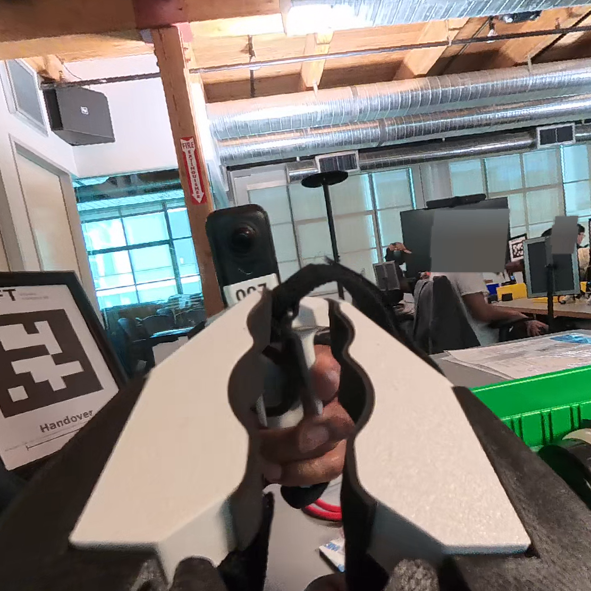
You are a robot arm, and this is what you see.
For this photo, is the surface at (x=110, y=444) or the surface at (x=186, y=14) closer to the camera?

the surface at (x=110, y=444)

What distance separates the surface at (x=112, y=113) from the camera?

approx. 14 ft

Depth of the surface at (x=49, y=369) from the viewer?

approx. 2 ft

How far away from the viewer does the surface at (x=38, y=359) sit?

approx. 2 ft

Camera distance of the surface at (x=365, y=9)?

approx. 9 ft

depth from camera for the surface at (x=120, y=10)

approx. 10 ft

